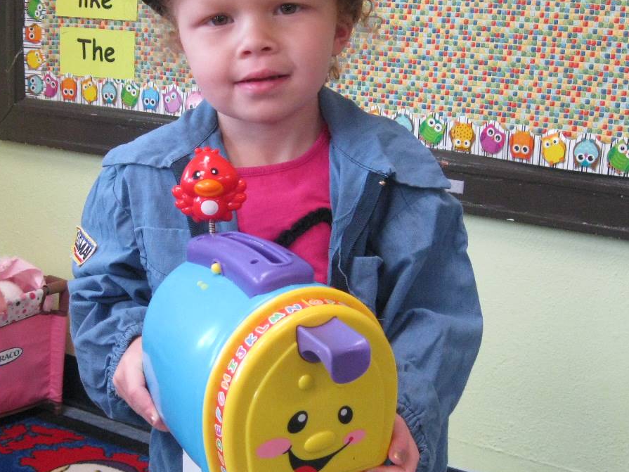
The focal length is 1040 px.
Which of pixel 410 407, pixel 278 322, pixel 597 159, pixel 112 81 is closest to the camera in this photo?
pixel 278 322

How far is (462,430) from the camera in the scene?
5.90 ft

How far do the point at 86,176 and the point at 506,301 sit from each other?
901 mm

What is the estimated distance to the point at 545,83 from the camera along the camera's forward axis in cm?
159

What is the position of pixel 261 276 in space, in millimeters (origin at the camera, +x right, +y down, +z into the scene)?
(-36, 28, 708)

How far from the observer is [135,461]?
197cm

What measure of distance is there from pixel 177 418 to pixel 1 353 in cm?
139

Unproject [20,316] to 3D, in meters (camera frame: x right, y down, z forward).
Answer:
(-0.59, 0.16, 2.05)

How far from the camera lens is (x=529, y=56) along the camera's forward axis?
159 cm

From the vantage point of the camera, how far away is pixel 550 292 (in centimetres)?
167

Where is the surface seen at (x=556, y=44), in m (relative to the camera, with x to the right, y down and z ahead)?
(0.36, -0.28, 1.57)

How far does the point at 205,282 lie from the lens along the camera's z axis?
757mm

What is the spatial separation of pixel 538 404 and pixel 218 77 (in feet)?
3.41

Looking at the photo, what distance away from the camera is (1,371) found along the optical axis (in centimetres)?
204

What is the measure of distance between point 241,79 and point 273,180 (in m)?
0.11

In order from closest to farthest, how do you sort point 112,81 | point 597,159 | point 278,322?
1. point 278,322
2. point 597,159
3. point 112,81

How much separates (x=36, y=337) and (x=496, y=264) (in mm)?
974

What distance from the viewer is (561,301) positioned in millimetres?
1663

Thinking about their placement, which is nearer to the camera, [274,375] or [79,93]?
[274,375]

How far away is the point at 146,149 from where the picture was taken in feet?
3.12

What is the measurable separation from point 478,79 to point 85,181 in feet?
2.87

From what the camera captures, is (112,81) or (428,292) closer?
(428,292)

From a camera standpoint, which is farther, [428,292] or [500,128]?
[500,128]
